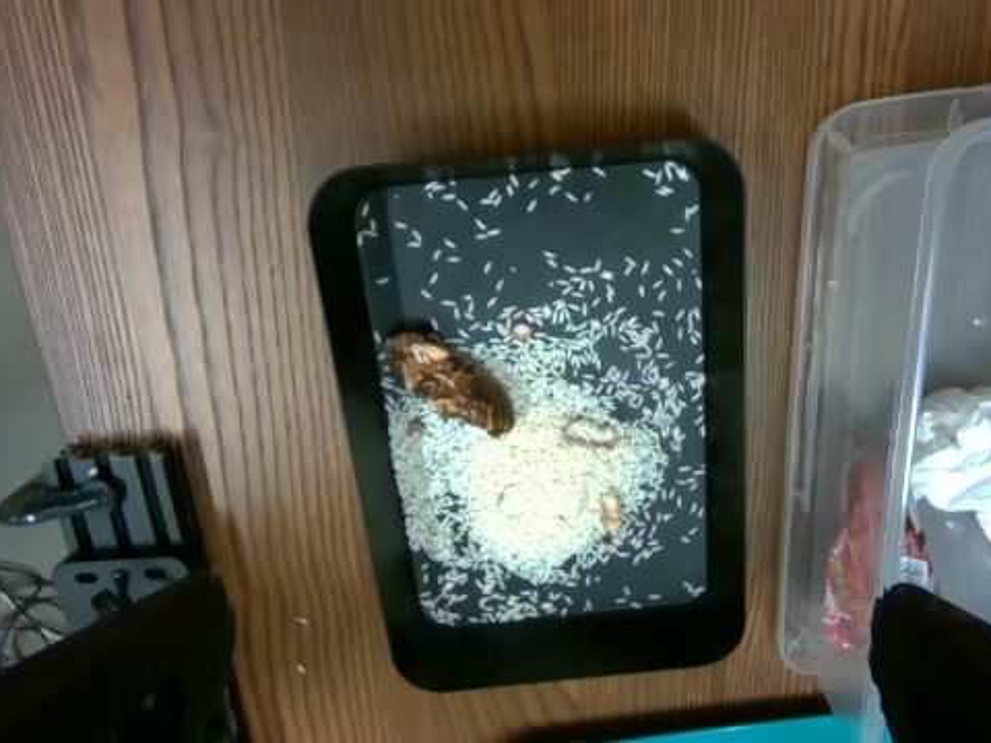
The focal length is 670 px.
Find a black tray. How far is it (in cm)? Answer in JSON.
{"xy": [684, 630], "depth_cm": 39.4}
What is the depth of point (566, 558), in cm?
37.8
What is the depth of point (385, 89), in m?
0.302
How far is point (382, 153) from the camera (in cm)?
31.0
